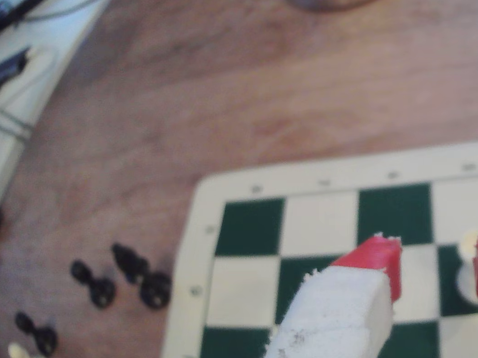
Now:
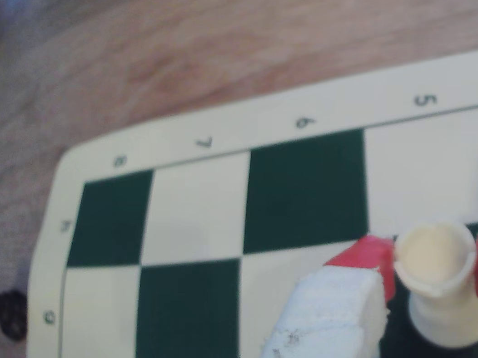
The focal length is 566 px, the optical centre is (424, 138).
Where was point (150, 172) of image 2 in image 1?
[283, 198]
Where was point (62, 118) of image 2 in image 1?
[194, 153]
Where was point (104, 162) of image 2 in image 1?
[242, 188]
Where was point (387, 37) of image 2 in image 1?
[446, 125]
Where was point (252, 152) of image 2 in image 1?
[359, 191]
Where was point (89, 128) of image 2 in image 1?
[224, 164]
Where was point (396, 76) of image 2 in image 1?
[452, 151]
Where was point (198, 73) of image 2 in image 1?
[313, 135]
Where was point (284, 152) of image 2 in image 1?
[381, 192]
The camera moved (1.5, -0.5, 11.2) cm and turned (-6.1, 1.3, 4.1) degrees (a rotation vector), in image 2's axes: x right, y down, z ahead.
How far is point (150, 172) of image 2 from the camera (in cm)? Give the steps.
In image 1: (283, 198)
Lens distortion: too large to triangulate
Estimated depth ≈ 17.0 cm
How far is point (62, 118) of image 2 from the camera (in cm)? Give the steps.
In image 1: (194, 153)
Lens distortion: too large to triangulate
Estimated depth ≈ 20.0 cm
